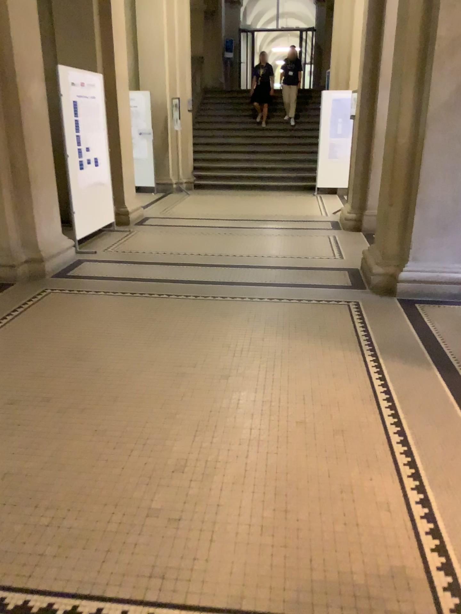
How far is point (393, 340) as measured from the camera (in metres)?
3.44

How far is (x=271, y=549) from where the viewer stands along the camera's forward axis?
1777 millimetres

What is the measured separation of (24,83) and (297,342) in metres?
3.51

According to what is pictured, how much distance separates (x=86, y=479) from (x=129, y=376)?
91 centimetres

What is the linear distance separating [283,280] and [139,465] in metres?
2.78

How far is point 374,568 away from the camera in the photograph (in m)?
1.70

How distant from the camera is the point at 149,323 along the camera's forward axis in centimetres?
375

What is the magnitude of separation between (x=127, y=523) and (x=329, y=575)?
29.4 inches

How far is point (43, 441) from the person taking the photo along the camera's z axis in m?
2.38

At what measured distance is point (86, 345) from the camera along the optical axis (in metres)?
3.40

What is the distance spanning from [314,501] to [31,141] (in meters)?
4.23

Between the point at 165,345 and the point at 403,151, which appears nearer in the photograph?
the point at 165,345

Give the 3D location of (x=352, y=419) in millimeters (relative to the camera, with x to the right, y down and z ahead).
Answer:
(619, 600, 2551)

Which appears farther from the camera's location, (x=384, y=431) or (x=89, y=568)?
(x=384, y=431)

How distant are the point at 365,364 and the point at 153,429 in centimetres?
139

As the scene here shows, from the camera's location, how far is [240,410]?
2.63 meters

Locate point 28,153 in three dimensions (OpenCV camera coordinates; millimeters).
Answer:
(-1873, -1371, 4746)

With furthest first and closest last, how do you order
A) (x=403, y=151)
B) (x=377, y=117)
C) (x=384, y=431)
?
(x=377, y=117), (x=403, y=151), (x=384, y=431)

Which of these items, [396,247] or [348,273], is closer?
[396,247]

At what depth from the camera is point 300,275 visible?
189 inches

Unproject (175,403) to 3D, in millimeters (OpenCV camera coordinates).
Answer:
(-288, 546, 2701)

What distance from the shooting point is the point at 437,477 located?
2127 millimetres

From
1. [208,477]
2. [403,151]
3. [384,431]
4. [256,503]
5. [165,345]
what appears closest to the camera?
[256,503]
